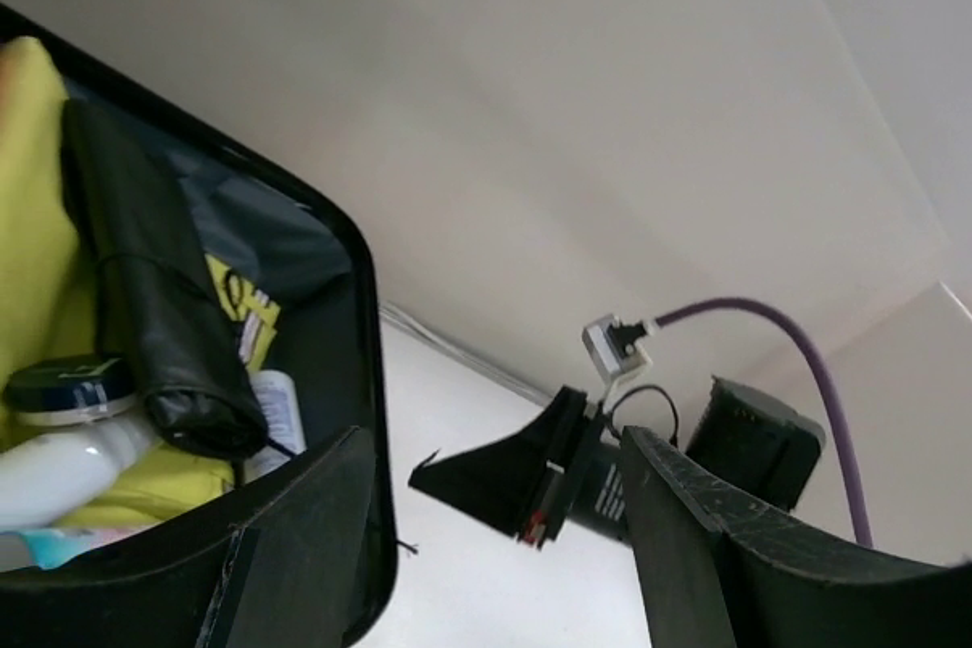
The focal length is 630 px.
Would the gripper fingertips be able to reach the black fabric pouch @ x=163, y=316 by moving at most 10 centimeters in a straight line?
No
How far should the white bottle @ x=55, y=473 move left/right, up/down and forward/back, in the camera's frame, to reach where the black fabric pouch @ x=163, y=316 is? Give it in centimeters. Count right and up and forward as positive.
[3.5, 8.4, 3.8]
